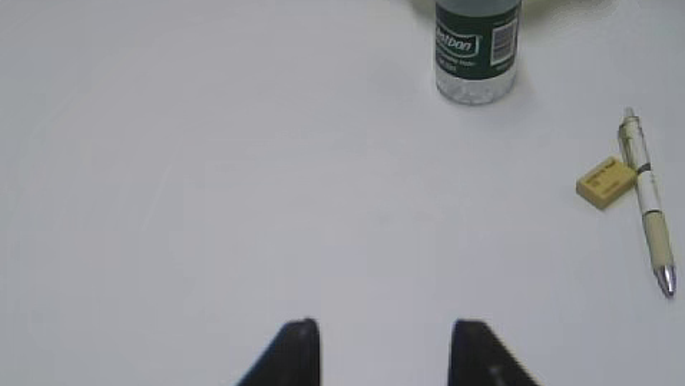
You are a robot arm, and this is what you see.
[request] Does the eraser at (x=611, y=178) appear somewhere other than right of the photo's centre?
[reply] no
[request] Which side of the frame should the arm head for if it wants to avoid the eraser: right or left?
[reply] left
